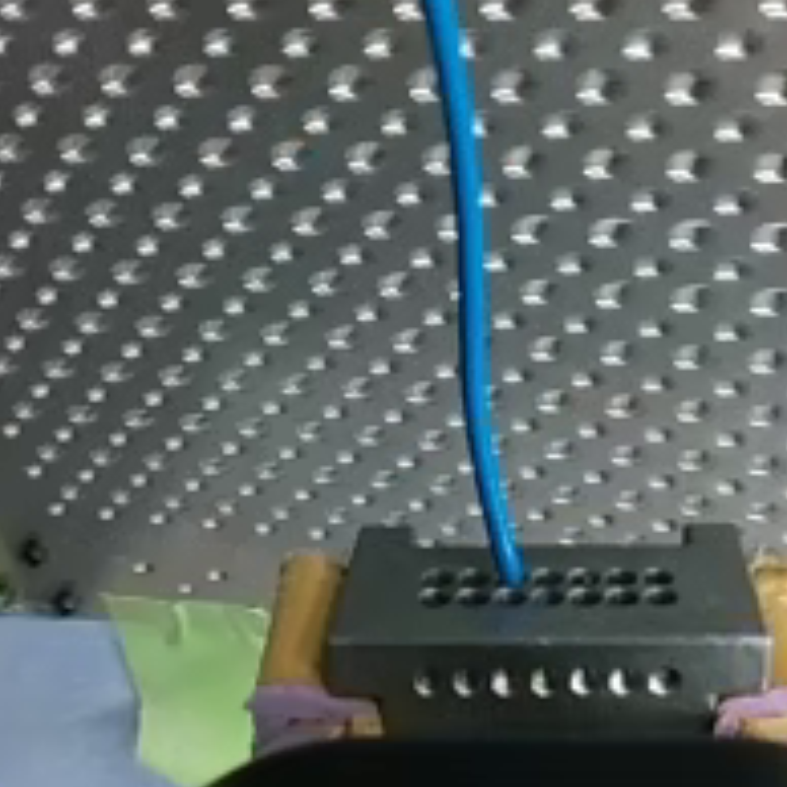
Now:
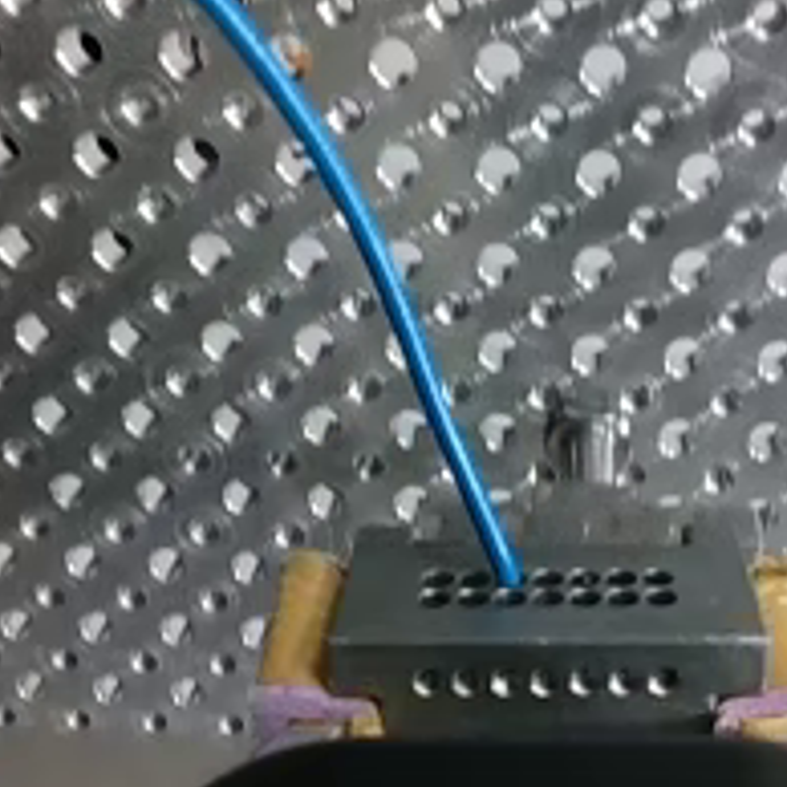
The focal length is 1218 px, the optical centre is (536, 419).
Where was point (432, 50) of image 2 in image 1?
out of view
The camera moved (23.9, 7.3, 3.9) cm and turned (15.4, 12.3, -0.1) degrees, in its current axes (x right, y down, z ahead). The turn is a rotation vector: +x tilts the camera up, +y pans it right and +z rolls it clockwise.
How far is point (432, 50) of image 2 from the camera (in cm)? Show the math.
Match in image 1: out of view, so can't triangulate
Depth by eye ≈ 23.3 cm
